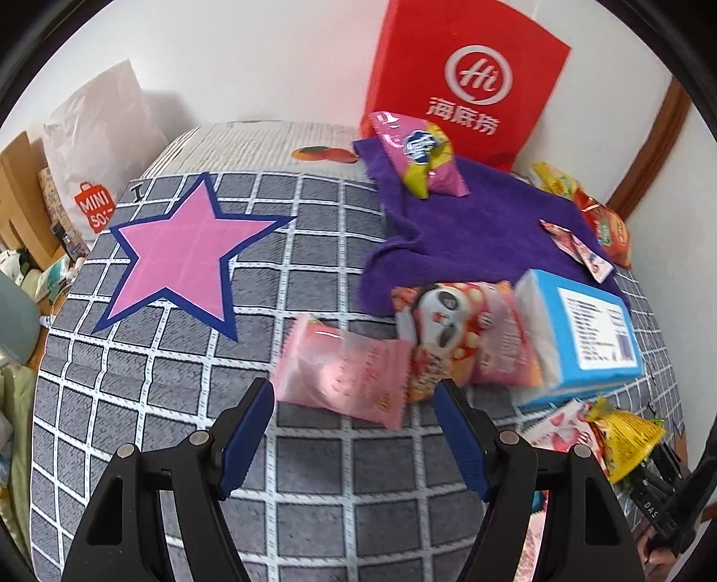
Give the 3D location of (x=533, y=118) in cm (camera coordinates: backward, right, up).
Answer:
(-24.3, 24.3, 26.0)

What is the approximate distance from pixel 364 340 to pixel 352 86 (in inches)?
15.55

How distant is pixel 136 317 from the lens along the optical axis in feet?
0.505

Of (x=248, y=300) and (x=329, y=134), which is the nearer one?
(x=248, y=300)

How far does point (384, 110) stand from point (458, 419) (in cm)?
33.6

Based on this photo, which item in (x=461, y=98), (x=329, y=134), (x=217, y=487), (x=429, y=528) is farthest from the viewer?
(x=329, y=134)

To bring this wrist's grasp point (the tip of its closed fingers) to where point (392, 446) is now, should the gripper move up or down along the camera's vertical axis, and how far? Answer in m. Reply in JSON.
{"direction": "down", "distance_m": 0.044}

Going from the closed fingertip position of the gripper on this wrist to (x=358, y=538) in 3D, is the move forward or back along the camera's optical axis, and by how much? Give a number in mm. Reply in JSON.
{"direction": "back", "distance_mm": 19}

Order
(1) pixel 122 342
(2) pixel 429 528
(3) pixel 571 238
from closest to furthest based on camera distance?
(2) pixel 429 528 → (1) pixel 122 342 → (3) pixel 571 238

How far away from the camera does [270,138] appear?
0.313 m

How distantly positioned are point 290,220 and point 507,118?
310 mm

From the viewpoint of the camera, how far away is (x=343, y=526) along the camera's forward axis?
4.55 inches

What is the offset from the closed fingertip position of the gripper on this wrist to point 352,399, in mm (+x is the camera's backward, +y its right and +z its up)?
(-11, 0, -12)

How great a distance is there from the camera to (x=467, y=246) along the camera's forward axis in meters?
0.247

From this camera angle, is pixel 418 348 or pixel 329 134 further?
pixel 329 134

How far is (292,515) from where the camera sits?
0.115m

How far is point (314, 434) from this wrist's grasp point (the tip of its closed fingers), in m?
0.043

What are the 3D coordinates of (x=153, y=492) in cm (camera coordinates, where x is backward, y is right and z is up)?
(-5.3, -6.1, -5.6)

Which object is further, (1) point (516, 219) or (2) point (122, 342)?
(1) point (516, 219)

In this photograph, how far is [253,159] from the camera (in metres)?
0.276

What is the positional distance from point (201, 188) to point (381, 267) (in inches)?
7.99

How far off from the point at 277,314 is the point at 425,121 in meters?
0.245

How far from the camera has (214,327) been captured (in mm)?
165

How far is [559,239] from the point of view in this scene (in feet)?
0.964

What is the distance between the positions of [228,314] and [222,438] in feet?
0.385

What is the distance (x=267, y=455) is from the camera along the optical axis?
0.132 metres

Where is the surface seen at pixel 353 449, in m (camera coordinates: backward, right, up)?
(-0.141, 0.000, -0.078)
